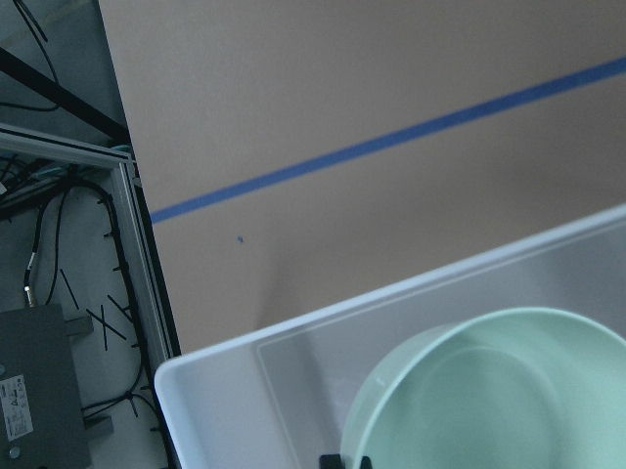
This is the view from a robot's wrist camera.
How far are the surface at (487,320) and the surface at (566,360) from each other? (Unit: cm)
Estimated: 4.1 cm.
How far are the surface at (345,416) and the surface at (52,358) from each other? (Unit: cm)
Estimated: 112.5 cm.
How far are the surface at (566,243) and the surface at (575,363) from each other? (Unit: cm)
Estimated: 10.8 cm.
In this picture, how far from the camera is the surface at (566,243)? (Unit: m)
Maybe 0.289 m.
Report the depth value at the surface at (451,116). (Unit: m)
The depth is 0.313 m.
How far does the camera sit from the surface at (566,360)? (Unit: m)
Estimated at 0.207 m.
